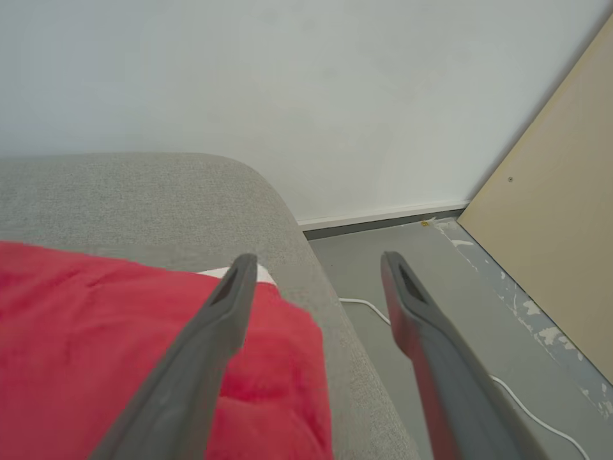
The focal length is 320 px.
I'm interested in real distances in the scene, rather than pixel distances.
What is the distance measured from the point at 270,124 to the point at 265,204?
0.680 ft

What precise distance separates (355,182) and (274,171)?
185 millimetres

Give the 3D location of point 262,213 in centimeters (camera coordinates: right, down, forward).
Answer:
(-4.5, -1.8, 33.8)

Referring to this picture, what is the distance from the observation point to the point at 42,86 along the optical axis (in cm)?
37.9

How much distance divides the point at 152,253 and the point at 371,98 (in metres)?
0.442

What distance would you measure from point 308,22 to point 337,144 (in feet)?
0.652

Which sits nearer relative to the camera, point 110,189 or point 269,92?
point 110,189

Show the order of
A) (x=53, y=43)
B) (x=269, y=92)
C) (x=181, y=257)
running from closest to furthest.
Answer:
1. (x=181, y=257)
2. (x=53, y=43)
3. (x=269, y=92)

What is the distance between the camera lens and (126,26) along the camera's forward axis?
14.69 inches

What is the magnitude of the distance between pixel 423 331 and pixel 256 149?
492mm

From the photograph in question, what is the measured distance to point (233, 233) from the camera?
0.980ft

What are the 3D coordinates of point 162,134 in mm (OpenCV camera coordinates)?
(-198, -131, 460)

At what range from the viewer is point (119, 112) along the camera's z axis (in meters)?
0.425

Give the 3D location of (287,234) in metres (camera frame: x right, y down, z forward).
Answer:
(-0.018, 0.005, 0.319)

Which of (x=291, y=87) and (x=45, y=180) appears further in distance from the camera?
(x=291, y=87)

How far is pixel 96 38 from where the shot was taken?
0.370m

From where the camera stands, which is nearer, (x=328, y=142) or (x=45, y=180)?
(x=45, y=180)

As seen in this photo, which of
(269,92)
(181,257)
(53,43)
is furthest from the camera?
(269,92)

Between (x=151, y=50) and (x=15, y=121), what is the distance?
18.0 cm

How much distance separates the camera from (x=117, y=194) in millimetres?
292

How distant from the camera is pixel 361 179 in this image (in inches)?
26.18

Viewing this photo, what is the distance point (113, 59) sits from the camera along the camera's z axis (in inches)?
15.28

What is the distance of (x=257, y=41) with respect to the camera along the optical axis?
0.428 metres
